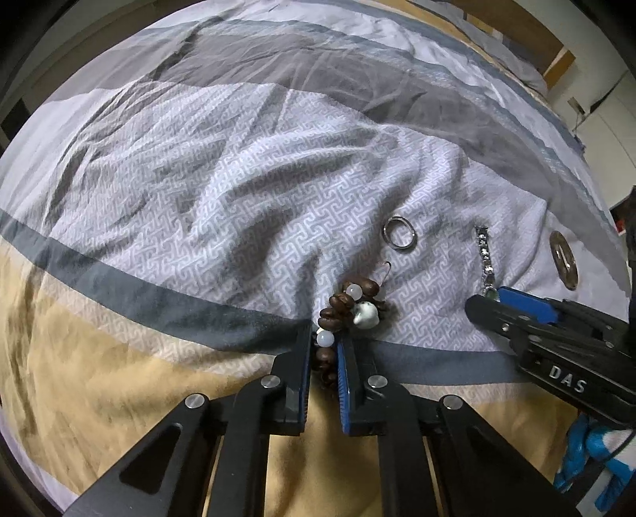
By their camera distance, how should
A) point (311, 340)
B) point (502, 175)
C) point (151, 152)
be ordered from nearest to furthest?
point (311, 340) < point (151, 152) < point (502, 175)

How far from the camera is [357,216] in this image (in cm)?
13.7

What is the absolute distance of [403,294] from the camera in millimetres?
134

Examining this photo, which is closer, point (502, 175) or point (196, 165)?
point (196, 165)

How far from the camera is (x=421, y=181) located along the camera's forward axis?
16.0cm

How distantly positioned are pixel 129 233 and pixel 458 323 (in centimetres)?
20.8

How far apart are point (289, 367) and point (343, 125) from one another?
0.17 meters

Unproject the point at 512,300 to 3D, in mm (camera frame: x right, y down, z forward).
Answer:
(140, 22, 141)

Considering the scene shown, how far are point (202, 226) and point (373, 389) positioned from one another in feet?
0.36

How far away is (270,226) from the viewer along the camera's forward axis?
0.12 meters

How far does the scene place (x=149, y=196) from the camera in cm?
11.6

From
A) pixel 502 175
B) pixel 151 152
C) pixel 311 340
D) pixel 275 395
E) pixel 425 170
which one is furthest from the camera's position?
pixel 502 175

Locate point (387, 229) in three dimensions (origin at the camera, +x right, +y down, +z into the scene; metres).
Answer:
(0.038, -0.025, 0.140)

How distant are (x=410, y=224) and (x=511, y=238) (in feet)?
0.37

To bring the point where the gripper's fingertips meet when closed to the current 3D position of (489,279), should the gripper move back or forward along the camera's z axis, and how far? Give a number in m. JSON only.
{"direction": "forward", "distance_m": 0.021}

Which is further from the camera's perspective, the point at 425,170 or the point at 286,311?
the point at 425,170

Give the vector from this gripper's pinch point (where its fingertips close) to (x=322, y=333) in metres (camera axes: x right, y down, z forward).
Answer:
(0.000, -0.007, -0.024)

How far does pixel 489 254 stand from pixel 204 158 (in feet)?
0.70

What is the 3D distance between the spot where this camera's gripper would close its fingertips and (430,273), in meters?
0.07

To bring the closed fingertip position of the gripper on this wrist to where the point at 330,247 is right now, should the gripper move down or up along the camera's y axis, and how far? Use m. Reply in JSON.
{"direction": "up", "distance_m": 0.047}

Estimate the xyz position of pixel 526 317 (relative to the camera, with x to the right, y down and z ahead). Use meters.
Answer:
(0.115, 0.026, 0.101)

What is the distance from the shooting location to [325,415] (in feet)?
0.34

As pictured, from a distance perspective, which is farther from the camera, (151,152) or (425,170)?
(425,170)

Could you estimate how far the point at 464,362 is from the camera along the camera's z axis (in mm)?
131

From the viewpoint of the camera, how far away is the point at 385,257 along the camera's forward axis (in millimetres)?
135

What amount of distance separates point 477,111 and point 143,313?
0.42 m

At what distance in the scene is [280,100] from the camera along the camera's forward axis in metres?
0.16
